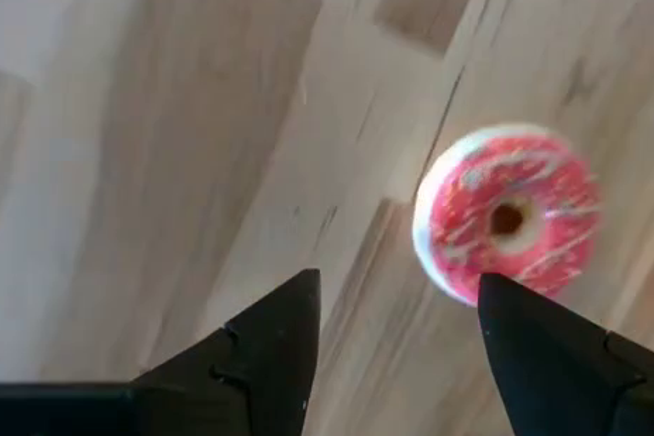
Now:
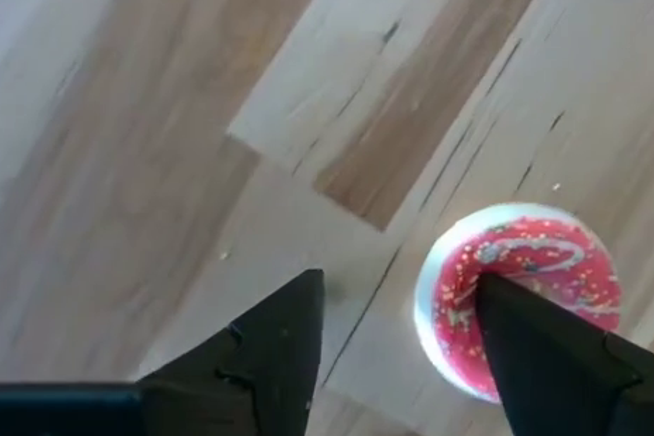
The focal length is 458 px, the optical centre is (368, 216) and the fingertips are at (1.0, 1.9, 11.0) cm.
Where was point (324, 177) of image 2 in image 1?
[387, 4]
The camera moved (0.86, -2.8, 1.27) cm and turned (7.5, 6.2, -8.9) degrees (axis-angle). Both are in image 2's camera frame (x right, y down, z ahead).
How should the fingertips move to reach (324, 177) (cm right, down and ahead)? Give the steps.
Match in image 1: (387, 4)
Lens distortion: small
Corrected for the turn = (387, 4) rotated by (-7.5, -6.2, 8.9) degrees = (364, 75)
Parallax in y = 75 - 177 = -102 px
Pixels from centre = 75 - 216 = -141 px
Depth = (focal length * move down - pixels from centre * move ahead) / parallax = (458 * (-2.8) - (-141) * 1.27) / (-102) = (-1282.4 - (-179.07)) / (-102) = -1103.33 / (-102) = 10.8 cm
Right of the camera = (x - centre x) * depth / focal length = (324 - 368) * 10.8 / 458 = -1.0 cm
Down from the camera = (y - centre y) * depth / focal length = (177 - 216) * 10.8 / 458 = -0.9 cm
Offset = (right, down, depth) - fingertips = (-1.0, -0.9, 10.8) - (1.0, 1.9, 11.0) = (-2.0, -2.8, -0.2) cm
Between the fingers? no
